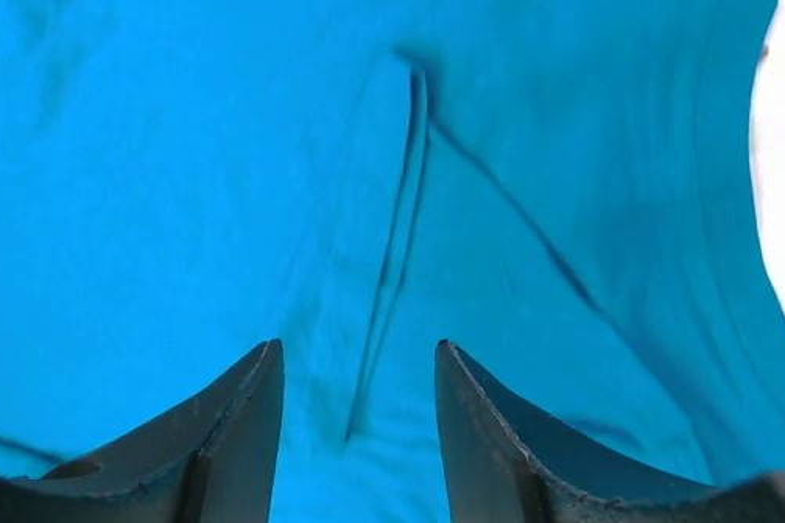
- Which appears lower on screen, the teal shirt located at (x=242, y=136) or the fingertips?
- The fingertips.
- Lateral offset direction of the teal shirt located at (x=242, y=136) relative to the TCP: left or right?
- Left.
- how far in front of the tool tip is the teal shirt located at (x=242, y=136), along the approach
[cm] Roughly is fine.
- Around 13 centimeters.
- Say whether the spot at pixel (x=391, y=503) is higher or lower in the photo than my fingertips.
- Lower.
